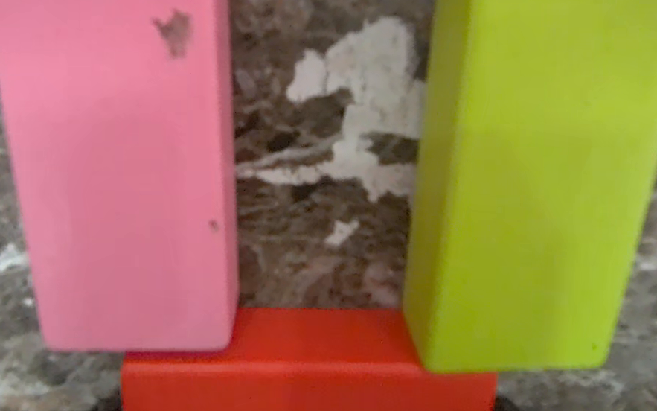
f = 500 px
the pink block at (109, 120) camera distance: 6.3 cm.
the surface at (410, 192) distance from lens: 8.7 cm.
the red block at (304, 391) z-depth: 8.6 cm.
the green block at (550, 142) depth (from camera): 6.8 cm.
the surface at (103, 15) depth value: 5.8 cm.
